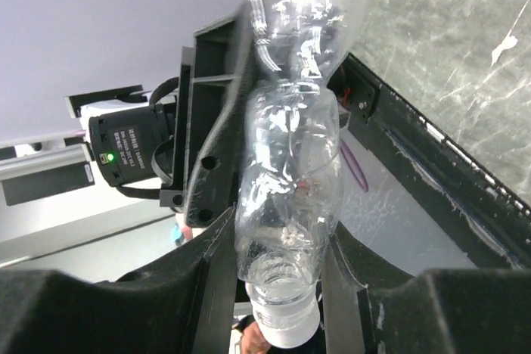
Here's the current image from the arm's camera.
### With y pointing up, when moving the mouse from the white cap at (286, 338) to the bottle at (304, 20), is the vertical offset positive or negative?
A: negative
B: positive
B

### If rows were numbered upward starting from the bottom edge, which of the white cap at (286, 338) or the bottle at (304, 20) would be in a lower-numbered row?
A: the white cap
B: the bottle
A

